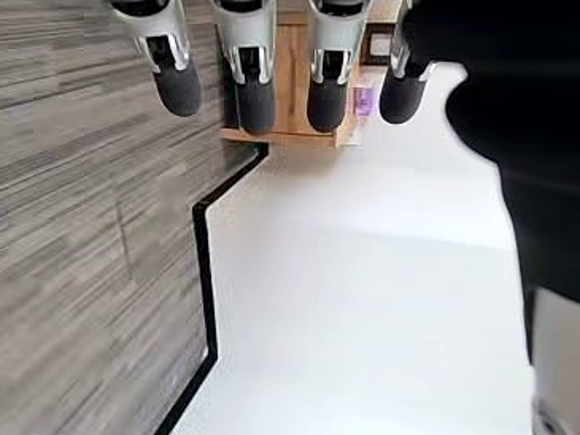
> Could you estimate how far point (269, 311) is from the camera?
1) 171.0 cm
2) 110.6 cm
1
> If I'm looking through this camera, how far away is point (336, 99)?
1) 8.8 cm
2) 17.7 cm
2
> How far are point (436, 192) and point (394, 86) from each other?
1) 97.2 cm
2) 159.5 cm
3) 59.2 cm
2
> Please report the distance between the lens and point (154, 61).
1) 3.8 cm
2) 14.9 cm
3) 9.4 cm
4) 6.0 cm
2
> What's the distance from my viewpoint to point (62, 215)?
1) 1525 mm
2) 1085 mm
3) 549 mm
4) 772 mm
2
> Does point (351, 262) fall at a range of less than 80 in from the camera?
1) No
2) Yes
2
